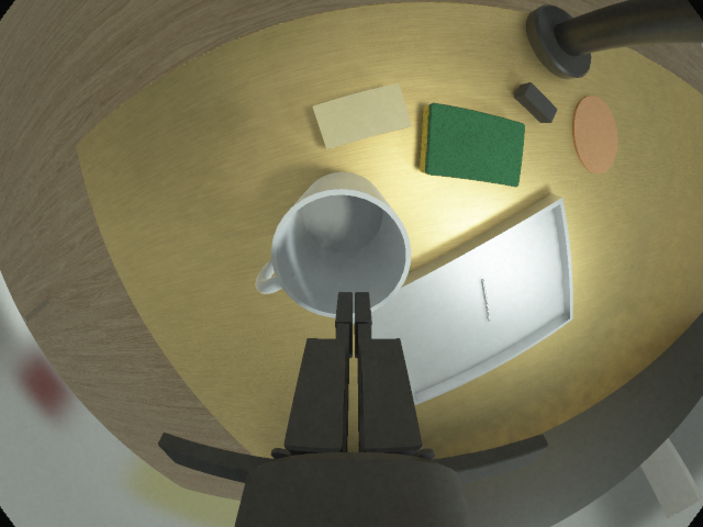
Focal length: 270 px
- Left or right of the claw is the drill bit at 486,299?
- I'd say right.
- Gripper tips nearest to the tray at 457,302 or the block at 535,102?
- It's the tray that's closer.
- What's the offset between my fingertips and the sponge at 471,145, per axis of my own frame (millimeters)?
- Estimate: 100 mm to the right, 99 mm up and 91 mm forward.
